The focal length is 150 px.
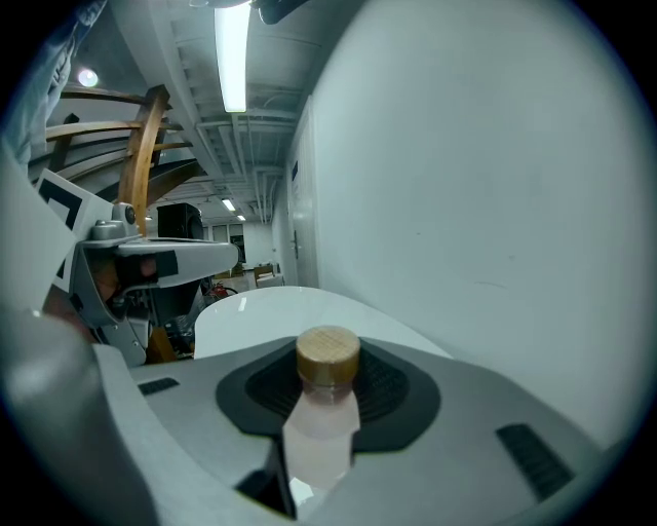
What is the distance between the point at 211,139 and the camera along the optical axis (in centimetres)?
112.7

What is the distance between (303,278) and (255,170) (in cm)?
143.6

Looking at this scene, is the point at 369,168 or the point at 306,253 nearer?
the point at 369,168

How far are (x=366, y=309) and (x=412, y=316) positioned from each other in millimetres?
156

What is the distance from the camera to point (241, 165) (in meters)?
1.511

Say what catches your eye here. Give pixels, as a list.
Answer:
- small bottle [324, 417]

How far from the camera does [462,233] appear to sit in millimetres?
213

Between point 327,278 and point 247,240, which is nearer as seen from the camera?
point 327,278

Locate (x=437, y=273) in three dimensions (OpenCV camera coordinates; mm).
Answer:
(211, 26, 268)

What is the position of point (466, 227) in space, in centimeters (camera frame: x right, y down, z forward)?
(22.6, -5.5, 20.5)

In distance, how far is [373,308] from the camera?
0.482 meters

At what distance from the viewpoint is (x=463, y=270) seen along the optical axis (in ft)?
0.721

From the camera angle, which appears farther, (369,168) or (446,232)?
(369,168)

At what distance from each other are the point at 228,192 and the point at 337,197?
8.841 feet

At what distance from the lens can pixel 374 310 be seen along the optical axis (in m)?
0.462

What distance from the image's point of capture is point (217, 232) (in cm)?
333.5

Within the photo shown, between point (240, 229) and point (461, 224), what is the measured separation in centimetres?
410.5

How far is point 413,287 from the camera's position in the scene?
1.084ft
